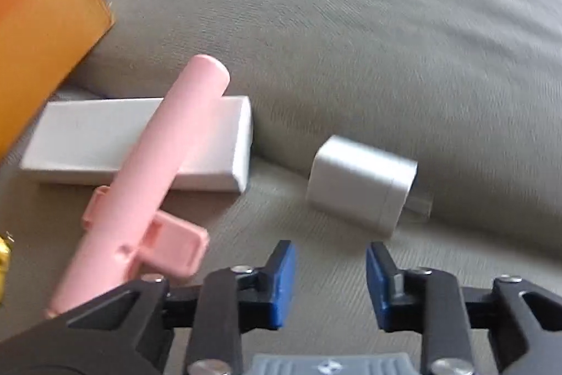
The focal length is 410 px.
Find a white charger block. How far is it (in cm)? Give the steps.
Location: (359, 182)
Edges: (312, 166), (405, 200)
Apparent span = sqrt((405 - 312)^2 + (200 - 166)^2) = 99 px
True span: about 4.8 cm
Distance from the camera = focal length * true span / apparent span = 410 * 4.8 / 99 = 19.9 cm
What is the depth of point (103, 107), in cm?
21.7
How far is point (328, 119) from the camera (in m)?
0.22
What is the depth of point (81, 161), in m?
0.20
